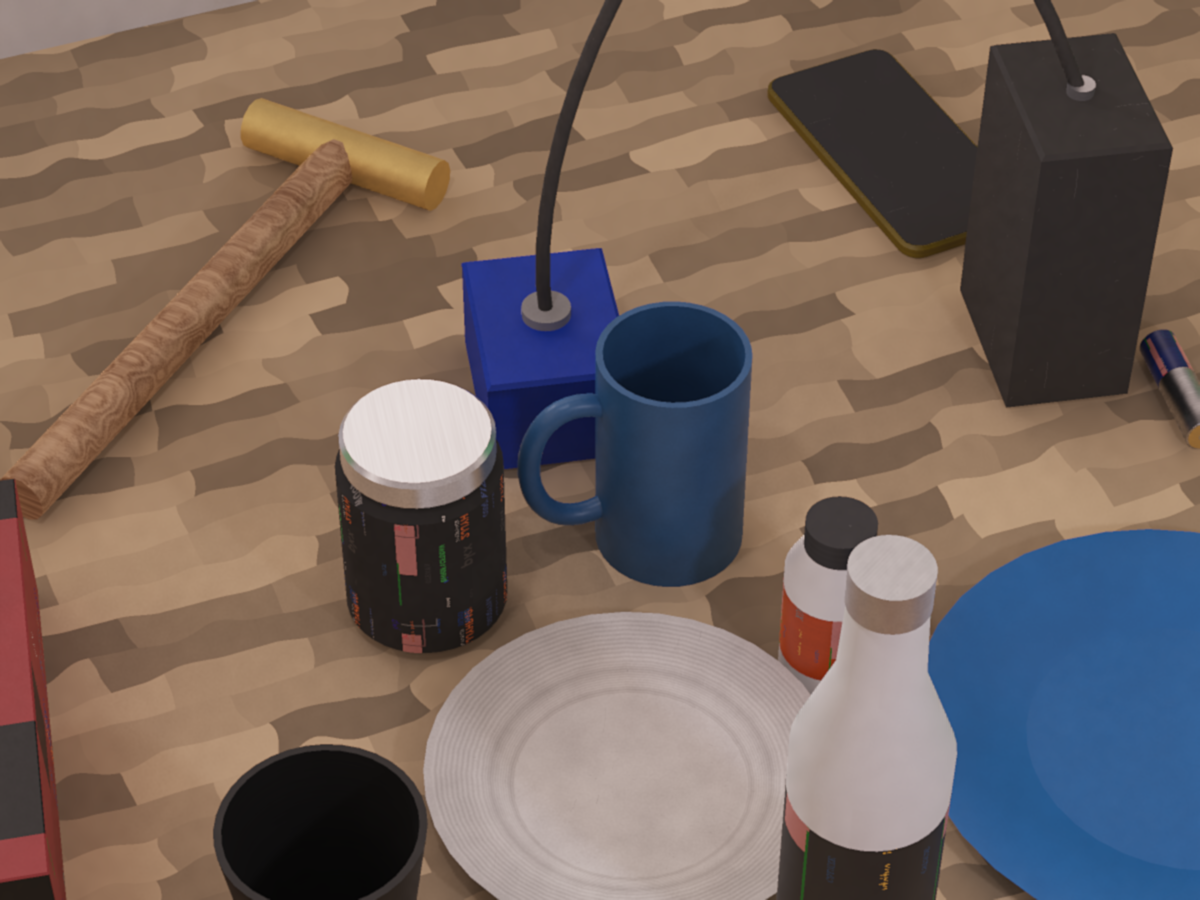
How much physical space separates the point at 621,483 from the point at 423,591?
10.0cm

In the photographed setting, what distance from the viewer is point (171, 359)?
4.333 ft

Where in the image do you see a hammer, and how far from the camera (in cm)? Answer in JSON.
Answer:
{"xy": [226, 280], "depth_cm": 135.3}

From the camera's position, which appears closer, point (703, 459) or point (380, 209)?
point (703, 459)

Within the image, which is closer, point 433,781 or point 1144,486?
point 433,781

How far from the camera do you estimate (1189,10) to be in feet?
5.09

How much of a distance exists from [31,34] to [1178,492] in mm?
666

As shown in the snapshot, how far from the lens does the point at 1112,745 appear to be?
117.2 centimetres

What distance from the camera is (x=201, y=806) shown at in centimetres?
115.3

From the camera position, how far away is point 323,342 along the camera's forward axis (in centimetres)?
135.6

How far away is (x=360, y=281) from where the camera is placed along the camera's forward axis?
138.8cm

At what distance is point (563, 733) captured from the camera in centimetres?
117.6

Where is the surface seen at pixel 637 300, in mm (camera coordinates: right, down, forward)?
(19, -74, 1378)

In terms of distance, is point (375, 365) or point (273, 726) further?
point (375, 365)

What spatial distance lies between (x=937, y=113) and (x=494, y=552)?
0.42 metres

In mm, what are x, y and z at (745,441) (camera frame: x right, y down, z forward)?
(63, -4, 1210)

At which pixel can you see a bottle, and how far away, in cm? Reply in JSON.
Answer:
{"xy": [872, 745], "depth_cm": 96.7}

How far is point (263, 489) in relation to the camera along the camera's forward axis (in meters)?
1.28

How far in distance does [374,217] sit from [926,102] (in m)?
0.30
